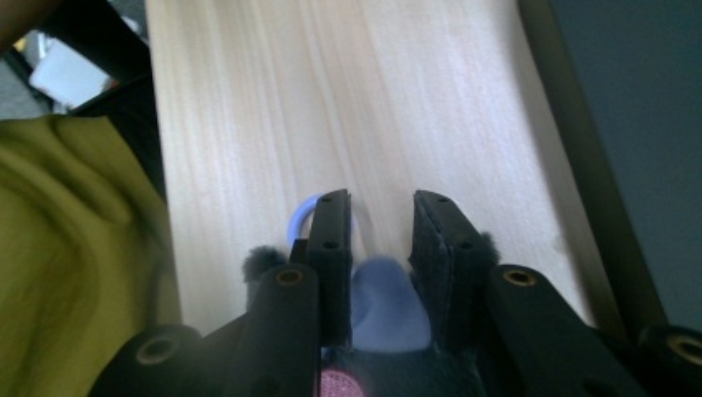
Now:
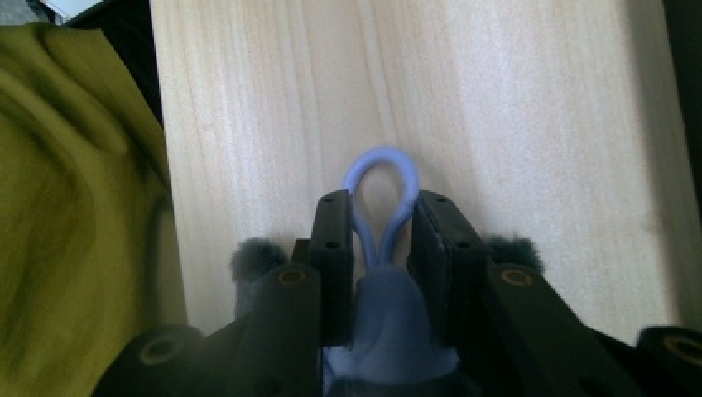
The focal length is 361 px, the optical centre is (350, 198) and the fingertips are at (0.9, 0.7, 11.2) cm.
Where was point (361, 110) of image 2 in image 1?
[329, 172]
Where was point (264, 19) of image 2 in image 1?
[248, 106]
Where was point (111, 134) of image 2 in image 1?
[116, 206]
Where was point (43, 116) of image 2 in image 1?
[55, 195]
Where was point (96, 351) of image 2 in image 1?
out of view
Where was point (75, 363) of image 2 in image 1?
out of view
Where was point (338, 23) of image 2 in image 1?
[307, 107]
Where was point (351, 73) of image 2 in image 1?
[320, 144]
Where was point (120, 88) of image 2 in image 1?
[122, 166]
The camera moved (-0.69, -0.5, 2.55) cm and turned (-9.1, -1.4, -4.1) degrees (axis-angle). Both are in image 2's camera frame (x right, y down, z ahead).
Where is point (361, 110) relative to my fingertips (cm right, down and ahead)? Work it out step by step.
In image 1: (329, 172)
Lens distortion: small, but the parallax is too slight for a reliable depth
Estimated depth ≈ 11.8 cm
Right of the camera = (x - centre x) * depth / focal length = (361 - 350) * 11.8 / 361 = 0.4 cm
Down from the camera = (y - centre y) * depth / focal length = (110 - 198) * 11.8 / 361 = -2.9 cm
From the fingertips = (right, down, depth) - fingertips = (0.4, -2.9, 11.8) - (0.9, 0.7, 11.2) = (-0.5, -3.6, 0.6) cm
Is that point where the fingertips would close? no
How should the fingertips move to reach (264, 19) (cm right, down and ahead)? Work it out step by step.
In image 1: (248, 106)
Lens distortion: small, but the parallax is too slight for a reliable depth
Estimated depth ≈ 12.7 cm
Right of the camera = (x - centre x) * depth / focal length = (264 - 350) * 12.7 / 361 = -3.0 cm
Down from the camera = (y - centre y) * depth / focal length = (19 - 198) * 12.7 / 361 = -6.3 cm
From the fingertips = (right, down, depth) - fingertips = (-3.0, -6.3, 12.7) - (0.9, 0.7, 11.2) = (-3.9, -7.0, 1.5) cm
Is that point where the fingertips would close? no
